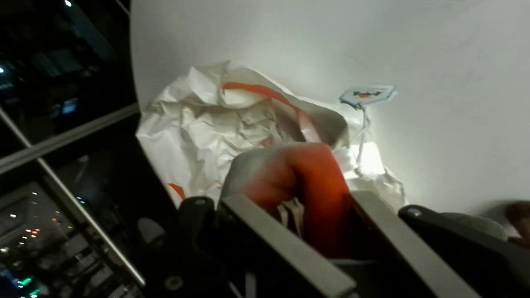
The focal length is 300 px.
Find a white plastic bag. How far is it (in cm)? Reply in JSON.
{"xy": [223, 113], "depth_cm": 43.6}
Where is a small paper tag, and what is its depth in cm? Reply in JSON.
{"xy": [378, 90], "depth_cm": 34.4}
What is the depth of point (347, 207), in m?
0.13
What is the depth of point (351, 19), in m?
0.33
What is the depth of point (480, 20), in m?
0.27
